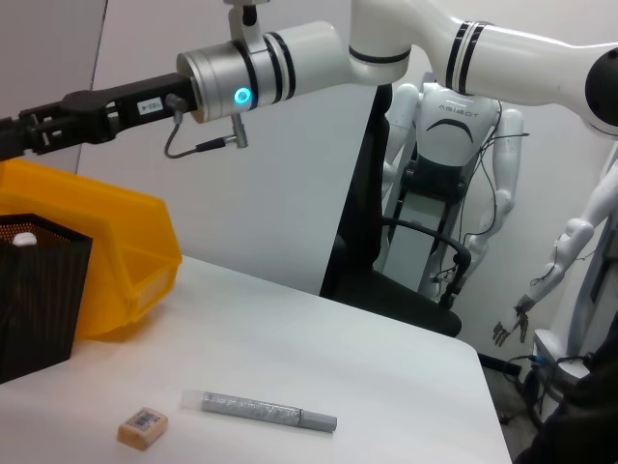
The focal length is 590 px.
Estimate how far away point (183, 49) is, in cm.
85.4
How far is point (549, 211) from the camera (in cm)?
275.4
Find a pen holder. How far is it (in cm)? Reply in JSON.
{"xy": [34, 291], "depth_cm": 44.4}
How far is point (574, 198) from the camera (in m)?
2.727
